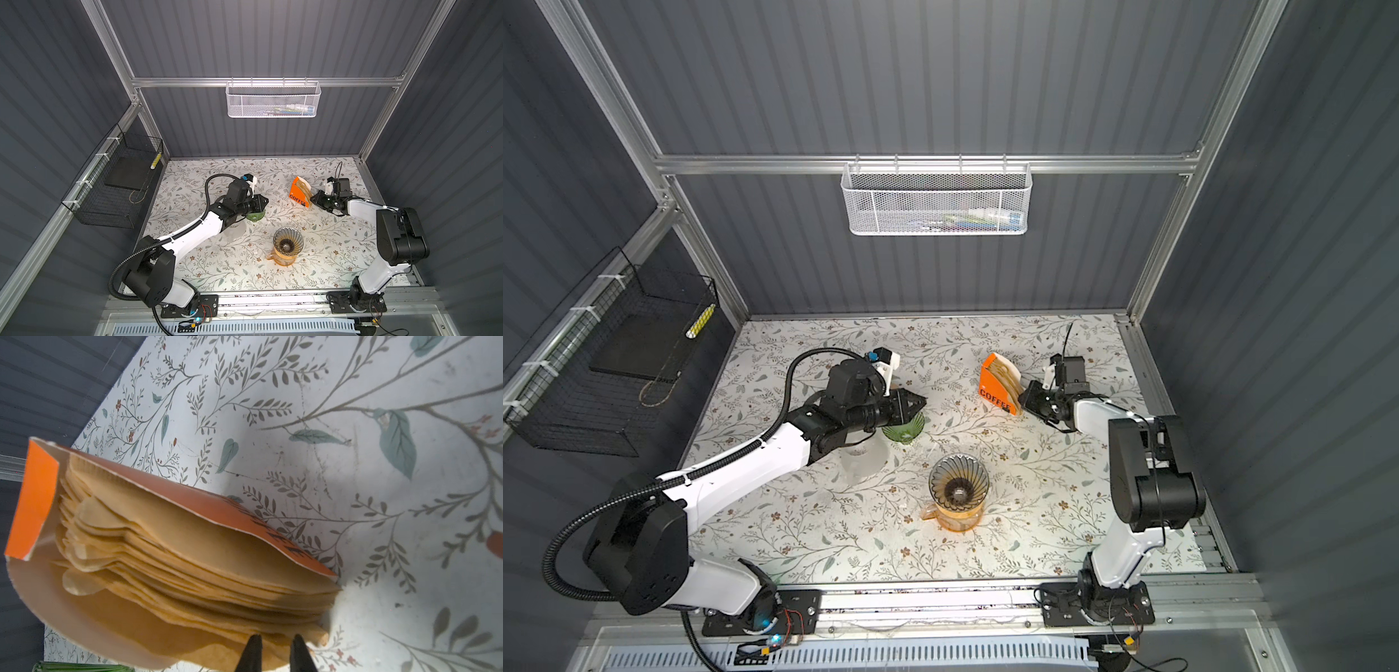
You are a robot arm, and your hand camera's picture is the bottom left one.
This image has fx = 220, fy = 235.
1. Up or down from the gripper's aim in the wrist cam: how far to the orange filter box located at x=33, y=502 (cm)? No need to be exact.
5 cm up
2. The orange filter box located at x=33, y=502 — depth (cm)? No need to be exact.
10 cm
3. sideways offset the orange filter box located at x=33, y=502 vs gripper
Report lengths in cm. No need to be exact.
11 cm to the left
